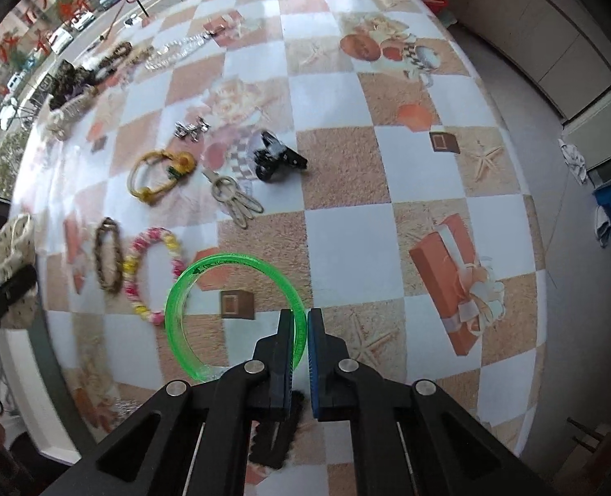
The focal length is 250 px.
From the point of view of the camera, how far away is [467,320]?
0.500 feet

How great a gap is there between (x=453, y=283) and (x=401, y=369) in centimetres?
7.2

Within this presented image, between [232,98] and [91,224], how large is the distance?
185mm

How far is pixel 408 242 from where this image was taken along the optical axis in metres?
0.165

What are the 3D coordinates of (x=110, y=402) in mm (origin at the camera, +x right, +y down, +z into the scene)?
(-194, 153, 158)

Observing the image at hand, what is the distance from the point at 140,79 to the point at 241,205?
0.240 meters

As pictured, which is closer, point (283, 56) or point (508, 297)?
point (508, 297)

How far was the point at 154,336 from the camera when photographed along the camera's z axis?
16.6 centimetres

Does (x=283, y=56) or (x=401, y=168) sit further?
(x=283, y=56)

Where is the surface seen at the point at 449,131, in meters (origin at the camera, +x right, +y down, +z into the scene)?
(0.122, -0.099, 0.172)

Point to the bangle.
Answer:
[239, 314]

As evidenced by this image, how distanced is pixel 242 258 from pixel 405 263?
108 mm

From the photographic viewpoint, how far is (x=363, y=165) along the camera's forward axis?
17.4 centimetres

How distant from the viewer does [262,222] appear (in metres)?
0.173

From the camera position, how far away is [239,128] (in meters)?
0.185

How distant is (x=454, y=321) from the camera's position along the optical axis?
0.505ft

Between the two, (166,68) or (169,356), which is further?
(166,68)

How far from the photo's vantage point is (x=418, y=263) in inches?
6.39
